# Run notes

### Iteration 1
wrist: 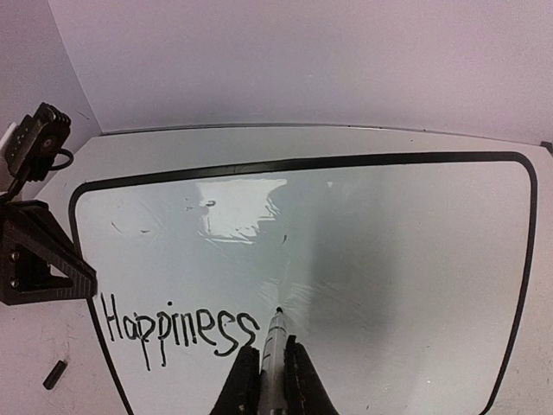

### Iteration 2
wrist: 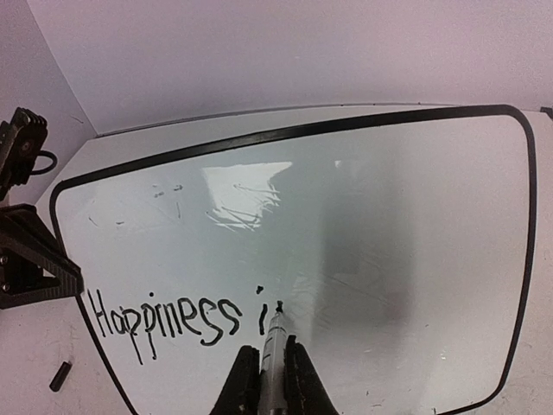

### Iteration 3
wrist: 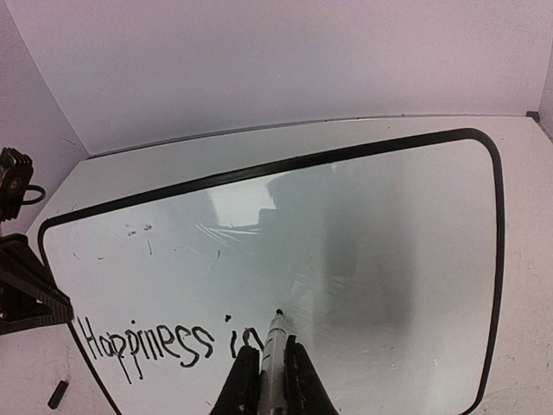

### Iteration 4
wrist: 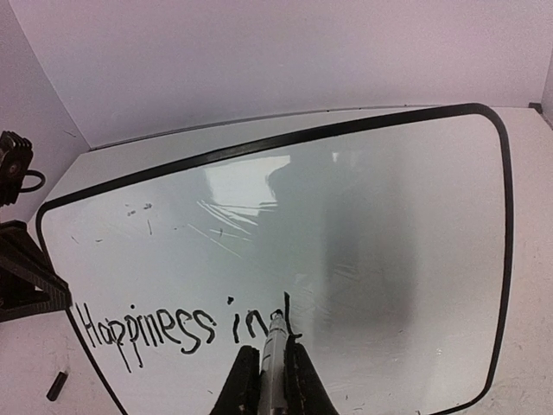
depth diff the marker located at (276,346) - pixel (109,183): -6.5 cm.
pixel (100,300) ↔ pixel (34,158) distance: 70.4 cm.
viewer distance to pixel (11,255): 15.8 cm.
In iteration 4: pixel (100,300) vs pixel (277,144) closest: Pixel (277,144).
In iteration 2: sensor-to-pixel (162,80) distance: 61.5 cm.
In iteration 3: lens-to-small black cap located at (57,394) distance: 26.1 cm.
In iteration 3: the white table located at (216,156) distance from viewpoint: 54.2 cm.
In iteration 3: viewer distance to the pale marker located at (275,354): 8.4 cm.
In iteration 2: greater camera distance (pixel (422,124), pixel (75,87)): Pixel (75,87).
